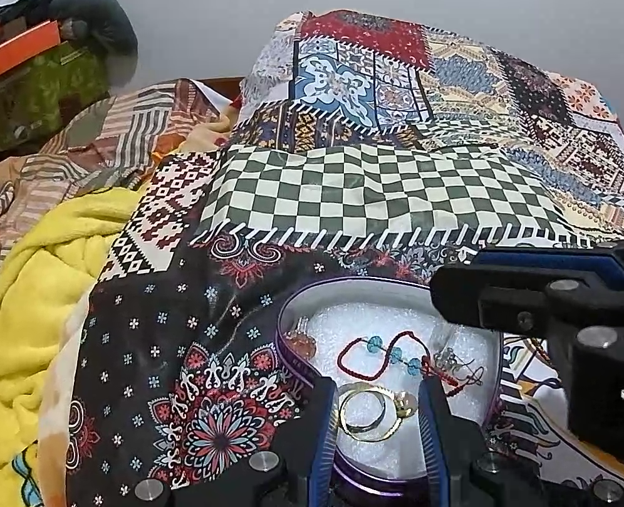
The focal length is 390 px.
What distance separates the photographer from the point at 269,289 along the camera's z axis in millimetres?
210

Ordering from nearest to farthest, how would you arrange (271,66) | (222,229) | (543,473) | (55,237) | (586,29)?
1. (543,473)
2. (222,229)
3. (55,237)
4. (271,66)
5. (586,29)

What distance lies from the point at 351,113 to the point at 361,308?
1.246 feet

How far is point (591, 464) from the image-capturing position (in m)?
0.129

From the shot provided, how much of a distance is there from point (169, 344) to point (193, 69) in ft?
5.000

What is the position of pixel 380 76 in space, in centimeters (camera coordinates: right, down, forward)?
(10.0, -28.7, 57.0)

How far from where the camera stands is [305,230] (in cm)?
24.1

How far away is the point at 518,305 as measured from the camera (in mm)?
80

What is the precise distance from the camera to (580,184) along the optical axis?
32.9 cm

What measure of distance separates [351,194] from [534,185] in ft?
0.490

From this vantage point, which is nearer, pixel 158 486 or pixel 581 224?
pixel 158 486

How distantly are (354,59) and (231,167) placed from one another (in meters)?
0.394

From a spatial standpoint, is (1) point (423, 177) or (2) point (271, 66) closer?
(1) point (423, 177)

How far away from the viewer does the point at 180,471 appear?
157 millimetres

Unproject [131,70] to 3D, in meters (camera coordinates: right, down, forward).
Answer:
(-0.804, -0.792, 1.403)

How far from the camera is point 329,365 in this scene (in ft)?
0.515

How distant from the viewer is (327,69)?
0.516 meters

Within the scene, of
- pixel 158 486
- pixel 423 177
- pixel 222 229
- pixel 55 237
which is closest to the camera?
pixel 158 486

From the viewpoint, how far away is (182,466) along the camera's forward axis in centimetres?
15.6

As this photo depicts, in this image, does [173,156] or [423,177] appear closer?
[423,177]

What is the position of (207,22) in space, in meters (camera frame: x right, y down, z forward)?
(-0.444, -0.898, 1.271)

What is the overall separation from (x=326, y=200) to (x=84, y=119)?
921mm

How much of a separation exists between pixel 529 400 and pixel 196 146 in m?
0.470
